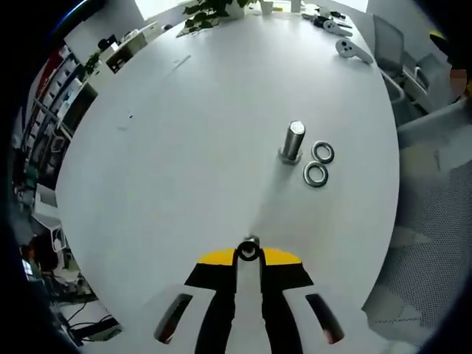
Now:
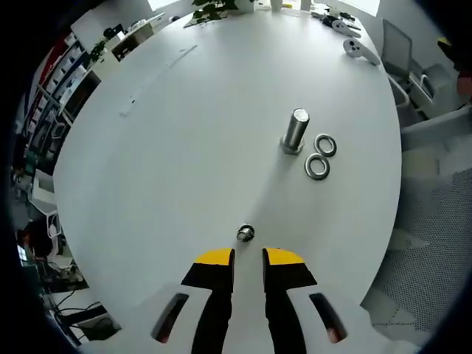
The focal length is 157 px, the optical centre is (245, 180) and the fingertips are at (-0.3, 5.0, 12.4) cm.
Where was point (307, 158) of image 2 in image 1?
[305, 167]
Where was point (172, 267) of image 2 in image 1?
[177, 272]
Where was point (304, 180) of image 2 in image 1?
[303, 188]
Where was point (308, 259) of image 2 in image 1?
[310, 263]
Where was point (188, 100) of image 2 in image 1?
[185, 113]
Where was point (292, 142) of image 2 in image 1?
[290, 153]
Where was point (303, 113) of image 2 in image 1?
[299, 125]
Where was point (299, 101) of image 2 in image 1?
[294, 109]
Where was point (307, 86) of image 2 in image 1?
[301, 93]
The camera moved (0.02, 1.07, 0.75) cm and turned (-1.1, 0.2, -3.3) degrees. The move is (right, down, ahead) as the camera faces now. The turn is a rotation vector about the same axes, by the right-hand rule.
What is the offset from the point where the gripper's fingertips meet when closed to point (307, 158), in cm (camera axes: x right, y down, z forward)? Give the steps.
In image 1: (305, 167)
Lens distortion: small
With the camera's turn undone = (305, 167) rotated by (1.1, -0.2, 3.3) degrees = (305, 167)
Parallax in y = 167 - 158 = 9 px, too small to triangulate
Depth ≈ 19.1 cm
Right of the camera ≈ 7.9 cm
Down from the camera ≈ -2.8 cm
From the fingertips = (right, down, depth) - fingertips = (7.9, -2.8, 19.1) - (-0.3, 5.0, 12.4) = (8.2, -7.8, 6.7) cm
Between the fingers? no
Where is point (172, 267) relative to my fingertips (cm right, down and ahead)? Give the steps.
In image 1: (177, 272)
Lens distortion: too large to triangulate
Depth ≈ 17.3 cm
Right of the camera ≈ -10.0 cm
Down from the camera ≈ 11.9 cm
From the fingertips = (right, down, depth) - fingertips = (-10.0, 11.9, 17.3) - (-0.3, 5.0, 12.4) = (-9.7, 6.9, 4.9) cm
Between the fingers? no
